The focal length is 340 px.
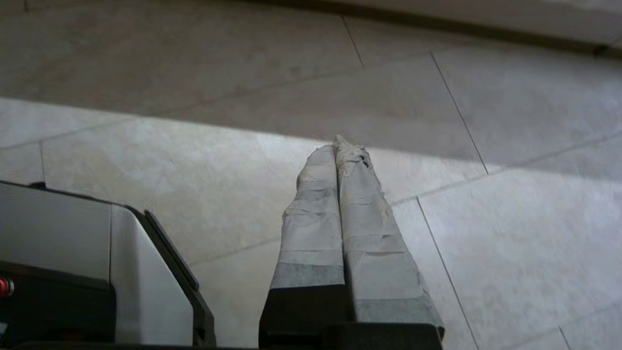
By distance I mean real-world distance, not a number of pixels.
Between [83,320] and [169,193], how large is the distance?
1.110ft

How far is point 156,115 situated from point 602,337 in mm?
1077

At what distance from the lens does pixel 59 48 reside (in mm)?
773

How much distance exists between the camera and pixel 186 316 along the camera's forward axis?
1.346 feet

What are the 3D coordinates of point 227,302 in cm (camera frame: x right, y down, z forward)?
(-16.1, 24.6, 64.9)

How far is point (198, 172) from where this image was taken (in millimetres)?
719

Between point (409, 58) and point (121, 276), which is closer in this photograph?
point (121, 276)

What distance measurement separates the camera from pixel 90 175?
2.280 feet

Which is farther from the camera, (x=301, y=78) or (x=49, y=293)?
(x=301, y=78)

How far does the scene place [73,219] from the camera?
1.391ft

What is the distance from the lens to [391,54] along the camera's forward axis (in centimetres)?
86.7

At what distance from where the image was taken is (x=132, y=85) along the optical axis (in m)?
0.76

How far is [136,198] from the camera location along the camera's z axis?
0.69 meters

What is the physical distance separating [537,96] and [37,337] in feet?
3.63

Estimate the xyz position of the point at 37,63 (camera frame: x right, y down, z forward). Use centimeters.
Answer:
(-62.7, -25.4, 75.6)

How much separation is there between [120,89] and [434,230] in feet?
2.54

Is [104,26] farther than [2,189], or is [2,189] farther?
[104,26]

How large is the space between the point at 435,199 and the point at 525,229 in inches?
8.63

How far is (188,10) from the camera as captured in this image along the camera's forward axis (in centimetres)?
84.2

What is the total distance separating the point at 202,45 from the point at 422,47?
56.3 cm

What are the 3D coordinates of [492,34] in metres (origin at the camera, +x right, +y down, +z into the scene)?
(0.484, -0.376, 0.892)
